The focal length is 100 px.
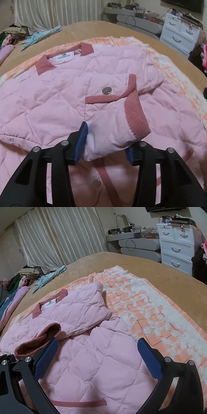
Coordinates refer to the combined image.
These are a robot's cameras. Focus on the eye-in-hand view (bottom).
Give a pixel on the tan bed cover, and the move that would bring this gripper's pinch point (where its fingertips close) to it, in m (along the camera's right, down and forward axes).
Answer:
(130,267), offset (0.174, -0.297, 0.411)

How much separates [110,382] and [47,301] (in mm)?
520

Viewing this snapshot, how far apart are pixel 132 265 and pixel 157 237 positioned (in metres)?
1.021

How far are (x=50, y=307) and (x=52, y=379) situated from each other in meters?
0.283

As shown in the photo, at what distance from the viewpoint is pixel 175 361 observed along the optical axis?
0.143 metres

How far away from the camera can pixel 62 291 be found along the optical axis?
47.6 centimetres

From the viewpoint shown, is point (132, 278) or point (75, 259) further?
point (75, 259)

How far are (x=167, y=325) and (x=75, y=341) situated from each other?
24.3 centimetres

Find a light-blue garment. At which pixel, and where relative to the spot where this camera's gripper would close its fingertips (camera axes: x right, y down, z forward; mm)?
[49, 277], offset (-620, -431, 845)

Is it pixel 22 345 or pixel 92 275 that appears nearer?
pixel 22 345

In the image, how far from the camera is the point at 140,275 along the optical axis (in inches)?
17.09

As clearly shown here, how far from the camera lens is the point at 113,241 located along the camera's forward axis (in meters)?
2.199

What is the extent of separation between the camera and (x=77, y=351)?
0.699 feet

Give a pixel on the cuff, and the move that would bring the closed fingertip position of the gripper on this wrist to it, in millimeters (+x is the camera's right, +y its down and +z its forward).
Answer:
(38, 339), offset (-164, 38, 78)

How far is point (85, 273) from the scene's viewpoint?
0.708 meters

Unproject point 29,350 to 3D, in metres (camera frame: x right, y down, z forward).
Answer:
(-0.196, 0.106, 0.188)

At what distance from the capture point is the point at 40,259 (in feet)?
6.416

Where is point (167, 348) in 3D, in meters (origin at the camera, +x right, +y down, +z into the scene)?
(0.143, 0.083, 0.169)

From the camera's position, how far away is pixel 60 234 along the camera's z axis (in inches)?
70.02

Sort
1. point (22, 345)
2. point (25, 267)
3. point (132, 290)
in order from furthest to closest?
point (25, 267) → point (132, 290) → point (22, 345)

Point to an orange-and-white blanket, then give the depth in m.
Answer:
(154, 318), 0.237 m
